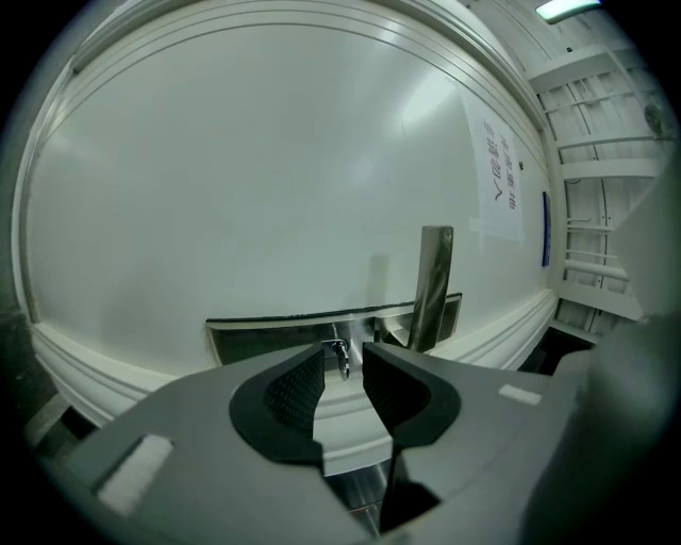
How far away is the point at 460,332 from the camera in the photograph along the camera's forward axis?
0.23m

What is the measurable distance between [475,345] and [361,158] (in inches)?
12.95

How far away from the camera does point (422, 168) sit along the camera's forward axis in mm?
164

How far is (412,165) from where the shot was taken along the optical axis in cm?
16.0

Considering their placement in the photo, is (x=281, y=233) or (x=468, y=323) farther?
(x=468, y=323)

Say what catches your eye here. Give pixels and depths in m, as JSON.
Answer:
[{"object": "key", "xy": [342, 358], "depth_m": 0.153}]

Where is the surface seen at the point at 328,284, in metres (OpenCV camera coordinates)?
(-0.013, 0.014, 0.153)

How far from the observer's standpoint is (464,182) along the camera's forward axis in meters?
0.19

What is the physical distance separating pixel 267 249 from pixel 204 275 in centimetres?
6.5

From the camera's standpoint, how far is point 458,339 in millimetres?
224

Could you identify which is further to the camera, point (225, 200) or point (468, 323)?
point (468, 323)

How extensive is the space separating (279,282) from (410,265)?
141 mm

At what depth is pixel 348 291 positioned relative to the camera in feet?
0.53

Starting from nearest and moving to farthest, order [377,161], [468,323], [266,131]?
[266,131] < [377,161] < [468,323]

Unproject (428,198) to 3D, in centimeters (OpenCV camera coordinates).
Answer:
(10.5, -8.7, 17.2)

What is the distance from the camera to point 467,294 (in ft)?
0.71

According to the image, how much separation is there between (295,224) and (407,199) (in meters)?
0.12

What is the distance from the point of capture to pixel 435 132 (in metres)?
0.16
